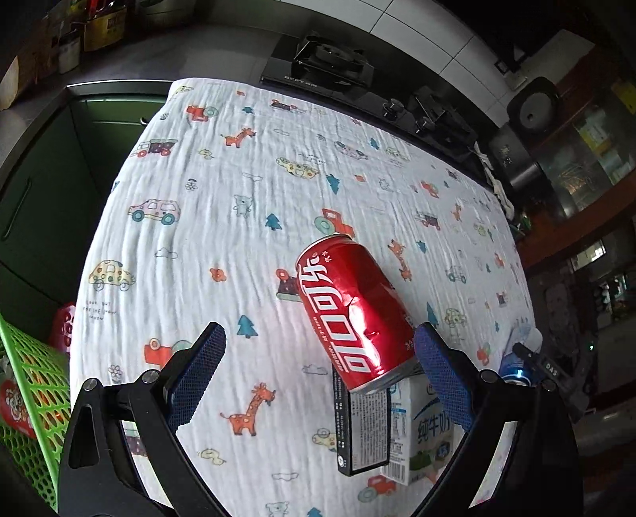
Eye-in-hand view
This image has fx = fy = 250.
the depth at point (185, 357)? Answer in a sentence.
The depth of point (185, 357) is 7.8 cm.
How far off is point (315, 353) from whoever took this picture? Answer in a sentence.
Measured from the camera, point (315, 353) is 19.6 cm away.
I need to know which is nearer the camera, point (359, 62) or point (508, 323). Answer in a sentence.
Checking point (359, 62) against point (508, 323), the one with less depth is point (508, 323).
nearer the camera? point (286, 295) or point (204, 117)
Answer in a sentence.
Of point (286, 295) and point (204, 117), the one in front from the camera's view is point (286, 295).
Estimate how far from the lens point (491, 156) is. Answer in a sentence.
The camera is separated from point (491, 156) by 70.0 cm.
